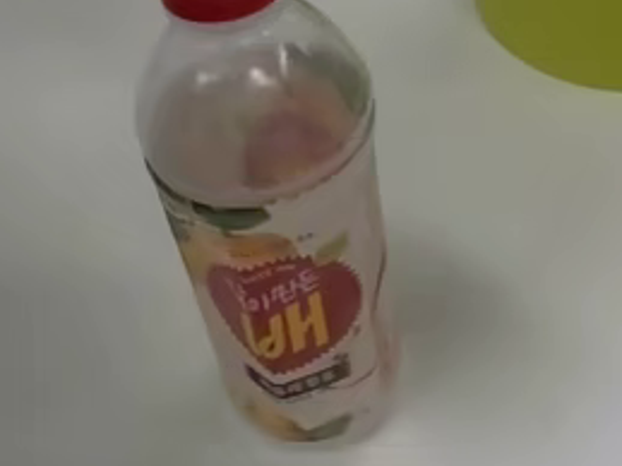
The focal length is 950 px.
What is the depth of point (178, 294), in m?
0.411
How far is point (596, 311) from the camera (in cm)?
38.4
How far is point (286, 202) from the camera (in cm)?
25.3
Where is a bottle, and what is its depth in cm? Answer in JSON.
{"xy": [253, 128], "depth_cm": 24.2}
